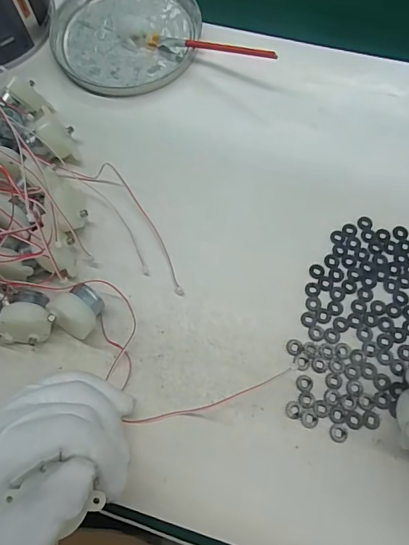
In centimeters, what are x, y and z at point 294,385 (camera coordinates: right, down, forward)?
(5.8, 7.2, 26.3)

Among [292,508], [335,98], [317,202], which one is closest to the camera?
[292,508]

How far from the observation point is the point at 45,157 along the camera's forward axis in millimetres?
312

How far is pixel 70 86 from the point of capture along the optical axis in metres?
0.350

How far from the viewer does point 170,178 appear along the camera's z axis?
0.316 meters

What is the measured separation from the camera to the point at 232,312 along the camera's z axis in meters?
0.282

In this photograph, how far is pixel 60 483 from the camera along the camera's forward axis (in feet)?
0.575

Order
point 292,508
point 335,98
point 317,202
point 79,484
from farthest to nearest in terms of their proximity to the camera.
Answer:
point 335,98, point 317,202, point 292,508, point 79,484

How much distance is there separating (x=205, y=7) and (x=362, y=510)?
0.920m

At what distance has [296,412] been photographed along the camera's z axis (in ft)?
0.839

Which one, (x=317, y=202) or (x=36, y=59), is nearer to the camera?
(x=317, y=202)

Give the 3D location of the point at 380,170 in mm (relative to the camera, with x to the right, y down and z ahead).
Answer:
(135, -78, 314)

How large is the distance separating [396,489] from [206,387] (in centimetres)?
12.4

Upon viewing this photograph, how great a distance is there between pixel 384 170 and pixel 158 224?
0.583ft

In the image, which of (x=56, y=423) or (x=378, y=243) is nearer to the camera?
(x=56, y=423)

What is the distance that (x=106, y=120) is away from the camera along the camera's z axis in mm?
336

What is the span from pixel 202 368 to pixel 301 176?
16.3cm

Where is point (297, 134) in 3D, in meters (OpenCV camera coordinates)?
(0.074, -0.110, 0.327)

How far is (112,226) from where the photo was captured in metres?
0.305

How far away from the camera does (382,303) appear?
278mm

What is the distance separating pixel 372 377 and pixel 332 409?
3.4 cm

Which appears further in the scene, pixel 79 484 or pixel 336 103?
pixel 336 103

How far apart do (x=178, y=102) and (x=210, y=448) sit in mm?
265
